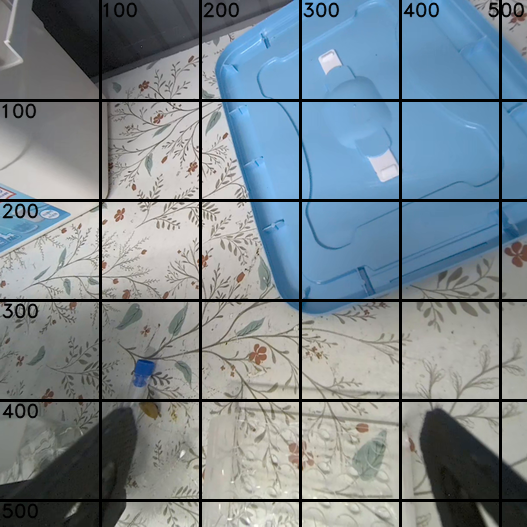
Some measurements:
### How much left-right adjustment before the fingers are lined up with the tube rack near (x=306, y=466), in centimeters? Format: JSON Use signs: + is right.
{"right_cm": 2.2}

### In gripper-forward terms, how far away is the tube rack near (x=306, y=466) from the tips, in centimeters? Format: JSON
{"value_cm": 6.5}

